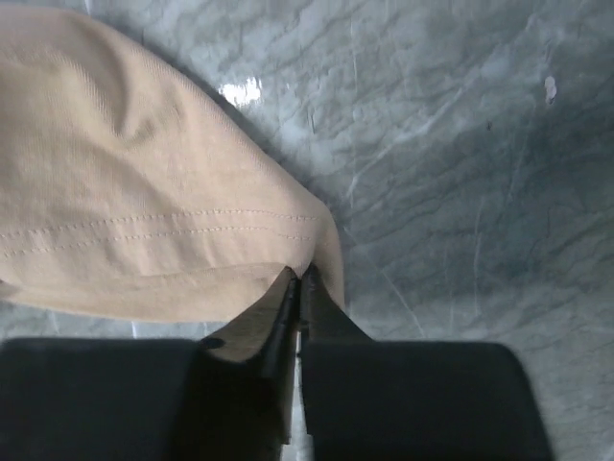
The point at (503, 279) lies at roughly 5.7 inches from the camera.
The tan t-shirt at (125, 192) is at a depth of 5.6 inches.
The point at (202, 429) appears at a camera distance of 1.4 inches.
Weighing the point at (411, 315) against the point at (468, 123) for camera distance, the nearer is the point at (468, 123).
